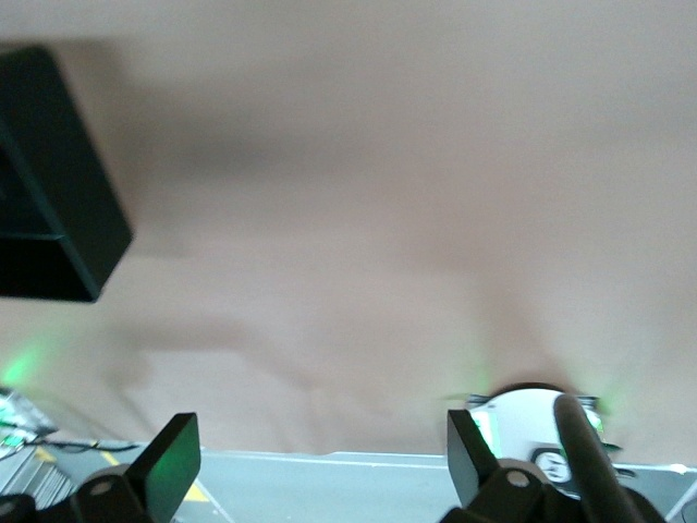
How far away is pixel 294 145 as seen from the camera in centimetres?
42.5

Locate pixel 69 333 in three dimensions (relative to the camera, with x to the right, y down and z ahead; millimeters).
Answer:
(-468, 117, 693)

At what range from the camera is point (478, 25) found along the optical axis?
33.7cm

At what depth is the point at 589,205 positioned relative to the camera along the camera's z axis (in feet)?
1.399

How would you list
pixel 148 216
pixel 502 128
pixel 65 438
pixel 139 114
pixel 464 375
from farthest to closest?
1. pixel 65 438
2. pixel 464 375
3. pixel 148 216
4. pixel 139 114
5. pixel 502 128

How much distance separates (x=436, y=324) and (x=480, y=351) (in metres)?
0.083

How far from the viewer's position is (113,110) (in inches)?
16.68

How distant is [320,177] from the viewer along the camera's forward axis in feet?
1.459

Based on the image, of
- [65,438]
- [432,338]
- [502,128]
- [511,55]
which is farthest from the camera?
[65,438]

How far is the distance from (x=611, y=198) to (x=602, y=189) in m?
0.016

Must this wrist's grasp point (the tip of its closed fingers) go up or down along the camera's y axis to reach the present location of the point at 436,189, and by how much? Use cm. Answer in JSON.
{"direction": "up", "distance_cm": 13.7}

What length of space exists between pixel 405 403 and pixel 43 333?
620mm

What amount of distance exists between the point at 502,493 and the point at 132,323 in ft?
2.197

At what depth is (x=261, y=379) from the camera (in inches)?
27.83

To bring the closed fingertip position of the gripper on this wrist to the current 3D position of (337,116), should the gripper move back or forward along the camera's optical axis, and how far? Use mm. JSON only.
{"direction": "forward", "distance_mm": 236}

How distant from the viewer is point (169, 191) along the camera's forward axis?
48.0 cm

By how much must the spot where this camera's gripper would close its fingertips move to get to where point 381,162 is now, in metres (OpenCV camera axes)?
(0.042, -0.161, 0.262)

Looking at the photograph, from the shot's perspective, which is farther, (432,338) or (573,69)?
(432,338)

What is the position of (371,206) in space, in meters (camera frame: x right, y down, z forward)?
(0.023, -0.062, 0.461)

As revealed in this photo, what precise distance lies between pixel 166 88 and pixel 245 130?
83mm

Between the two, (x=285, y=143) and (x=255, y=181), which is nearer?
(x=285, y=143)

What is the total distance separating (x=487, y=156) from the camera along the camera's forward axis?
40.8 cm

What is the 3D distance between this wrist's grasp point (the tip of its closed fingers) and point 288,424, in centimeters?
68.3

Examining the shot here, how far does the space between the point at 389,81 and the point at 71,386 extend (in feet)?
2.702

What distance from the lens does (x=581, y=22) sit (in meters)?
0.327

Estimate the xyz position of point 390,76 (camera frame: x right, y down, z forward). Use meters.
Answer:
(0.035, -0.165, 0.371)

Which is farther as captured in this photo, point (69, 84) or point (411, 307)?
point (411, 307)
